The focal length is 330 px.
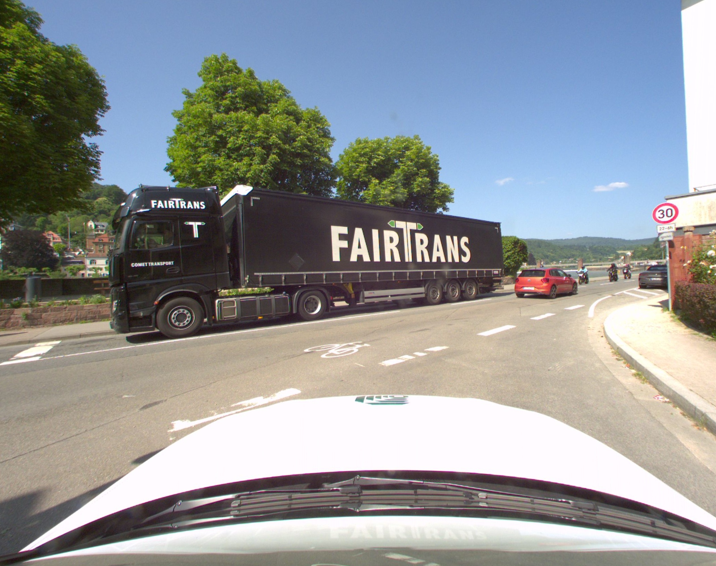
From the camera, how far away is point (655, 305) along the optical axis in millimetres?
10632

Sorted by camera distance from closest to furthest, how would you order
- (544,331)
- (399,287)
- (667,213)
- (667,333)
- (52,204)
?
(667,333) < (544,331) < (667,213) < (399,287) < (52,204)

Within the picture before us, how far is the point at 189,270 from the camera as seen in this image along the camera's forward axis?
8687 millimetres

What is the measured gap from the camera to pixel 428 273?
13856mm

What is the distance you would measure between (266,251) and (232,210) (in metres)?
1.66

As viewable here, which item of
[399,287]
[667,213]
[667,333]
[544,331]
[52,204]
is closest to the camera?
[667,333]

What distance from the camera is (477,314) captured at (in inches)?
405

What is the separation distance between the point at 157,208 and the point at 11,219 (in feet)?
50.5

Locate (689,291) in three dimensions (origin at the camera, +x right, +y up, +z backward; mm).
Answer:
(6576, -171, -6100)

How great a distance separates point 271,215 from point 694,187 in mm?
14395

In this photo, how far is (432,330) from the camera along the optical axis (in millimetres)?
7974

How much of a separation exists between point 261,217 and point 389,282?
5.67 metres

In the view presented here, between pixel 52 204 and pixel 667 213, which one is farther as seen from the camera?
pixel 52 204

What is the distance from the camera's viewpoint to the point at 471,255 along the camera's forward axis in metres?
15.6

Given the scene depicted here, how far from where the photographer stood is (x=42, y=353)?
7.55 meters

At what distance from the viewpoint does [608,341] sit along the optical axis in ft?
20.3

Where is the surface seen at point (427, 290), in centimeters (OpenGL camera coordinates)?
(298, -30, -1381)

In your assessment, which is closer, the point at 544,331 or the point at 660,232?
the point at 544,331

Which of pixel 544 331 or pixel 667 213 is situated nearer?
pixel 544 331

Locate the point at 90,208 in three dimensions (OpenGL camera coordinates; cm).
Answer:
(-1199, 333, -1534)

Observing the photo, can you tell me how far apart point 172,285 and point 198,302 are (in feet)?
2.44

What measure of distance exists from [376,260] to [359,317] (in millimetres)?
2547

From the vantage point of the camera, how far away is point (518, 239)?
27.6 m
